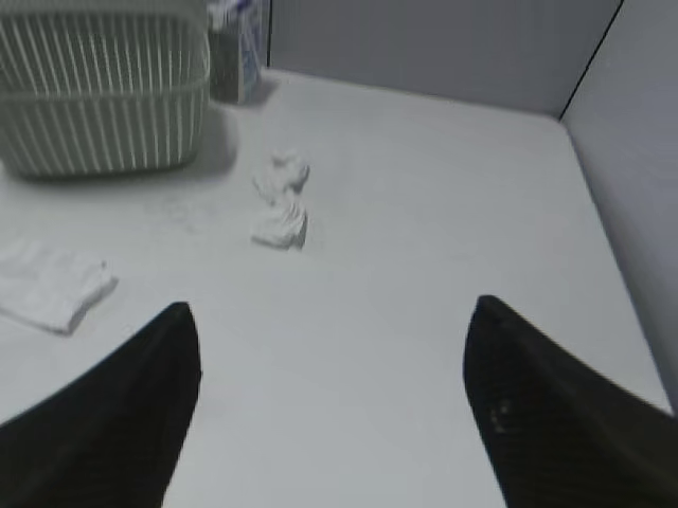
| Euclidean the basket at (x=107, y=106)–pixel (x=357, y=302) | 26.3 cm |
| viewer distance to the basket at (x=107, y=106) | 43.2 cm |
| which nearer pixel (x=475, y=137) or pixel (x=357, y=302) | pixel (x=357, y=302) |
